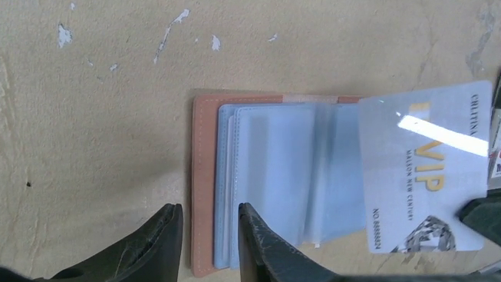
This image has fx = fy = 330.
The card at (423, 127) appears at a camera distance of 15.6 centimeters.
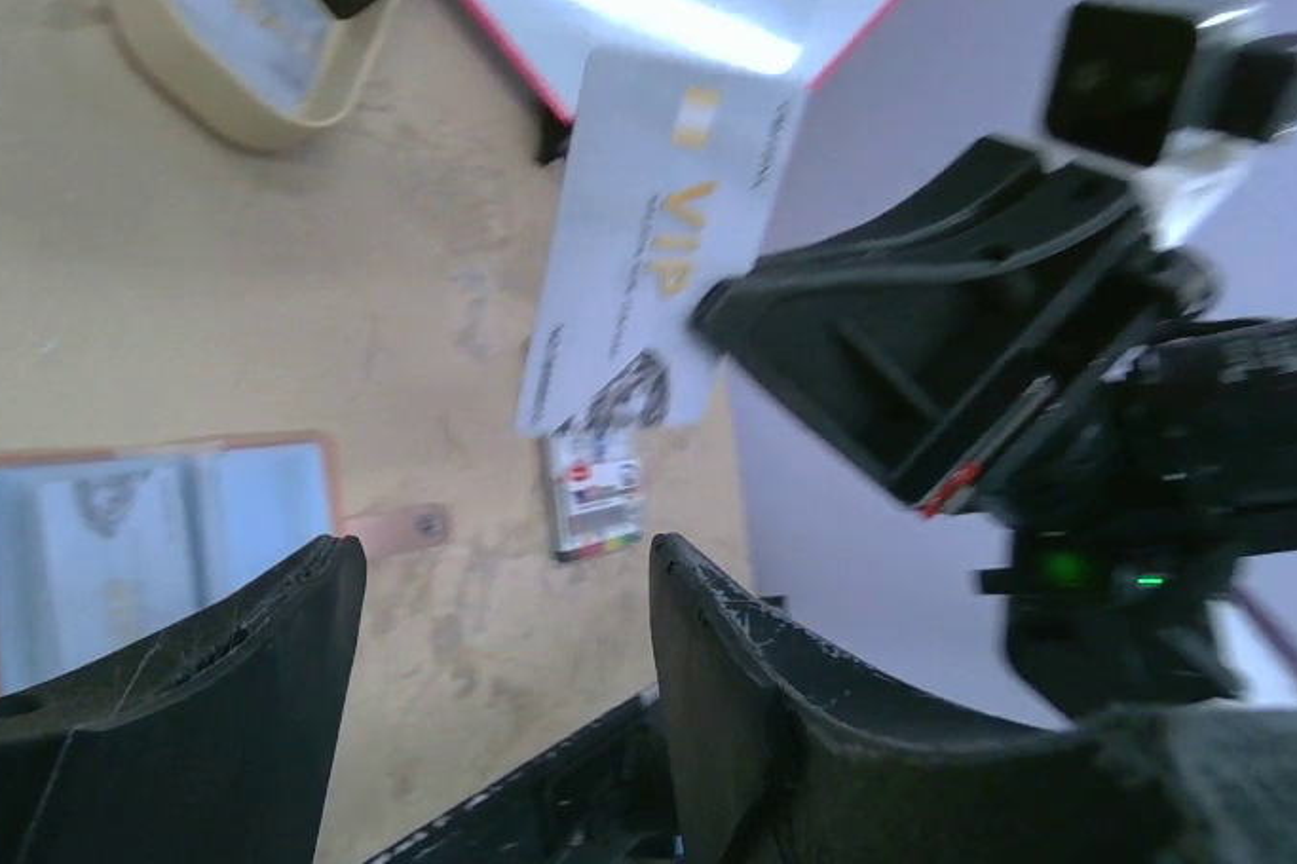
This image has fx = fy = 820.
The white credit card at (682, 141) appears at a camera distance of 16.8 centimeters.
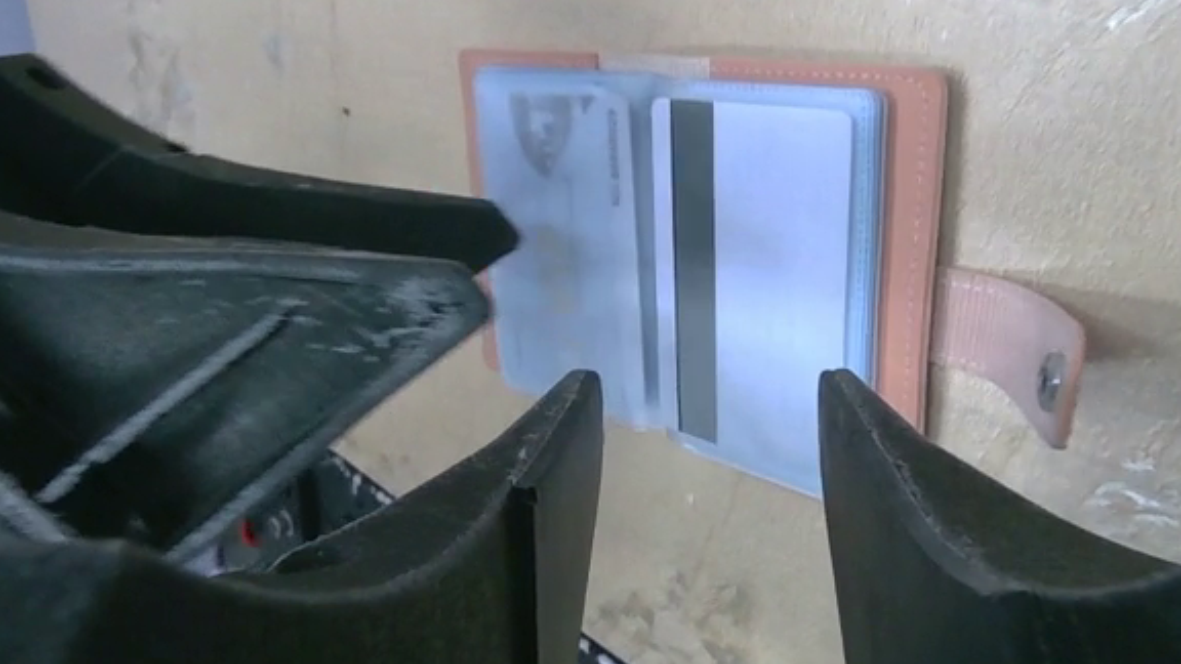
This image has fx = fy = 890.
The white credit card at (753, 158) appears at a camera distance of 19.6 centimeters.
